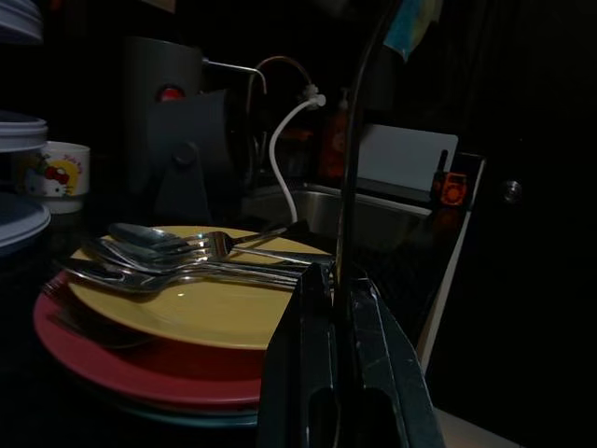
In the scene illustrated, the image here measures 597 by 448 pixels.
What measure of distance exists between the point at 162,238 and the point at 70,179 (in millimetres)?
233

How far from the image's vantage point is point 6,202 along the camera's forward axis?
0.407 m

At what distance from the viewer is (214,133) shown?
0.453 meters

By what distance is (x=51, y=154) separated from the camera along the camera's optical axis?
427 mm

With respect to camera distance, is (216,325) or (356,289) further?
(216,325)

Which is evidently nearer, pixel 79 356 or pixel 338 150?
pixel 79 356

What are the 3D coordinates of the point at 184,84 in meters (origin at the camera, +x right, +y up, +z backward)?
(-0.169, 0.195, -0.541)

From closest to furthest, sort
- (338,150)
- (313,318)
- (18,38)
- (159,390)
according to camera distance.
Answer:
(313,318) < (159,390) < (18,38) < (338,150)

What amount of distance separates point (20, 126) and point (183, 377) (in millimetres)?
274

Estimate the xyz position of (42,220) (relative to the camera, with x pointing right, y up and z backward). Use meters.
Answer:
(-0.261, -0.001, -0.376)

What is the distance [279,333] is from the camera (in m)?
0.078

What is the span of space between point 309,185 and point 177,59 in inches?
18.05

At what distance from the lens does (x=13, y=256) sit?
331mm

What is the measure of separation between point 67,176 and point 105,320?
30.3cm

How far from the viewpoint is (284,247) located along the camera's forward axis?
13.68 inches

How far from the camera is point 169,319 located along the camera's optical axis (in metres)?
0.222

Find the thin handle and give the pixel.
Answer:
[344, 188]

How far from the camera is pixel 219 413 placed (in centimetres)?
17.3
